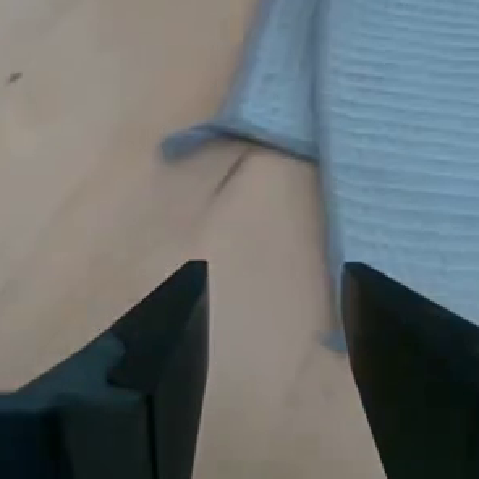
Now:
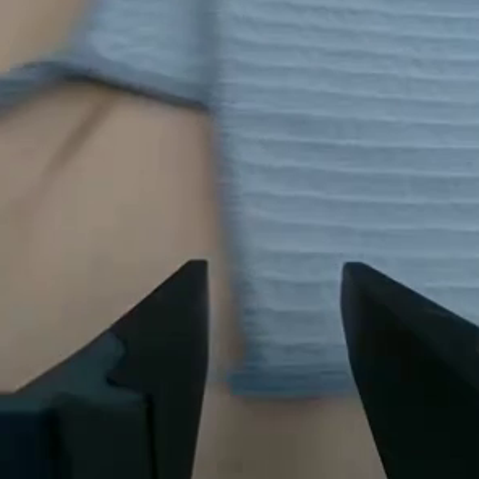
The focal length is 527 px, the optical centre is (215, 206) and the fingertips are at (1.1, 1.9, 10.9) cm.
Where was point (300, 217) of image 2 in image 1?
[373, 239]
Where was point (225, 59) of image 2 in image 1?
[326, 126]
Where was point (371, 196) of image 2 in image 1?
[422, 227]
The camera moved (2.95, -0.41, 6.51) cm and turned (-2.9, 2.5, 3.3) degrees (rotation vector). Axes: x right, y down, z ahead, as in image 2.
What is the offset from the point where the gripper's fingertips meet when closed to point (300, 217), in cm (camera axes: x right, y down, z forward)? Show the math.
Same point in image 1: (373, 239)
Lens distortion: small
Corrected for the turn = (373, 239) rotated by (2.9, -2.5, -3.3) degrees = (349, 204)
Parallax in x = 349 - 300 = 49 px
Pixels from centre = 349 - 215 = 134 px
Depth = (focal length × move right - pixels from centre × move ahead) / parallax = (527 × 2.95 - 134 × 6.51) / 49 = (1554.65 - 872.34) / 49 = 682.31 / 49 = 13.9 cm
Right of the camera = (x - centre x) × depth / focal length = (300 - 215) × 13.9 / 527 = 2.2 cm
Down from the camera = (y - centre y) × depth / focal length = (217 - 206) × 13.9 / 527 = 0.3 cm
From the fingertips = (right, down, depth) - fingertips = (2.2, 0.3, 13.9) - (1.1, 1.9, 10.9) = (1.1, -1.6, 3.0) cm
Between the fingers? no
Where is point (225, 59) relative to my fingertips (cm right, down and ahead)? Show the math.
Same point in image 1: (326, 126)
Lens distortion: small
Corrected for the turn = (326, 126) rotated by (2.9, -2.5, -3.3) degrees = (298, 94)
Parallax in x = 298 - 225 = 73 px
Pixels from centre = 298 - 215 = 83 px
Depth = (focal length × move right - pixels from centre × move ahead) / parallax = (527 × 2.95 - 83 × 6.51) / 73 = (1554.65 - 540.33) / 73 = 1014.32 / 73 = 13.9 cm
Right of the camera = (x - centre x) × depth / focal length = (225 - 215) × 13.9 / 527 = 0.3 cm
Down from the camera = (y - centre y) × depth / focal length = (59 - 206) × 13.9 / 527 = -3.9 cm
From the fingertips = (right, down, depth) - fingertips = (0.3, -3.9, 13.9) - (1.1, 1.9, 10.9) = (-0.8, -5.8, 3.0) cm
Between the fingers? no
